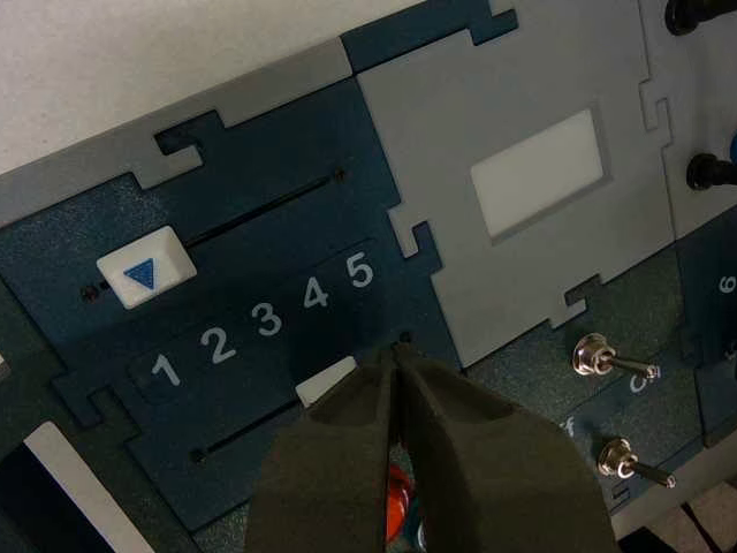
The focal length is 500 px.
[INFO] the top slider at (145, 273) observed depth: 4.3 inches
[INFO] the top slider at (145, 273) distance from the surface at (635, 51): 6.4 inches
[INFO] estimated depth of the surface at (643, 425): 8.2 inches
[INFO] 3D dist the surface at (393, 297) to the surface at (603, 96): 3.8 inches
